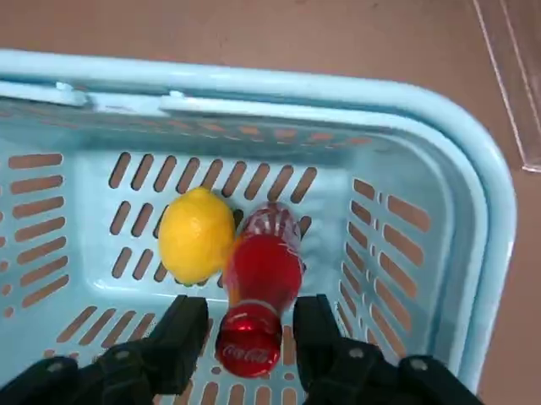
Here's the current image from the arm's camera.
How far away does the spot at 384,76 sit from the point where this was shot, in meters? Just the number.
0.285

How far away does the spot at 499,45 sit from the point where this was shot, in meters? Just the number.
0.275

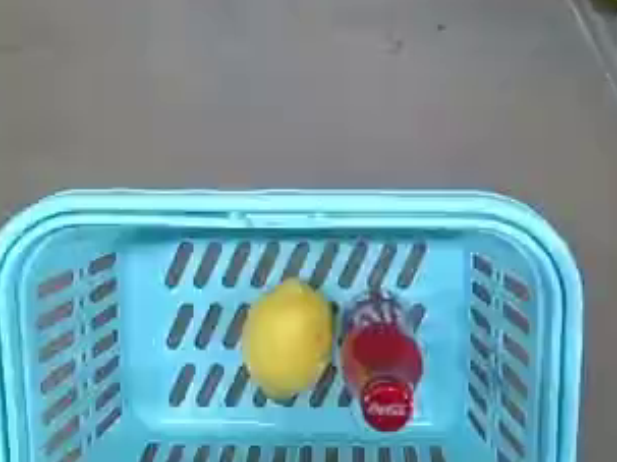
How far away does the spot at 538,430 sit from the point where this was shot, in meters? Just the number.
0.433

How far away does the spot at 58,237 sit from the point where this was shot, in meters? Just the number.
0.434

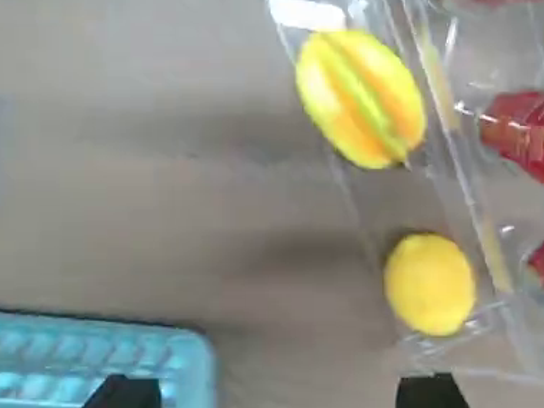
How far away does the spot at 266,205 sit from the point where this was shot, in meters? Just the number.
0.433

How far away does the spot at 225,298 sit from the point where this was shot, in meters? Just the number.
0.451

